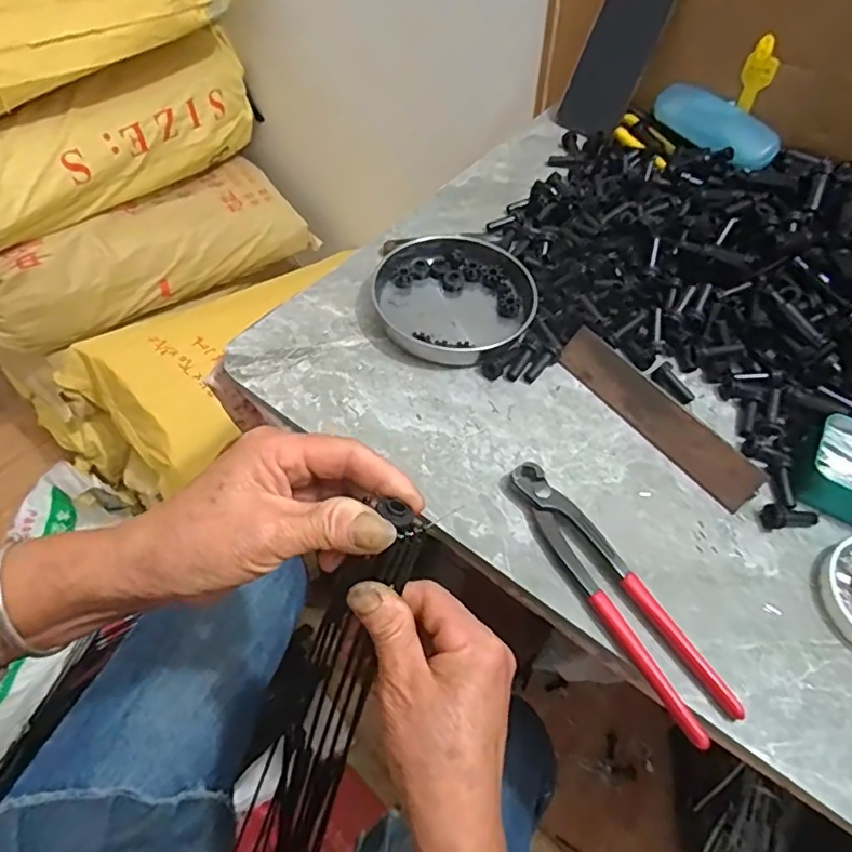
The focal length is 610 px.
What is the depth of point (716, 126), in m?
0.664
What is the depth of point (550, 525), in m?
0.386
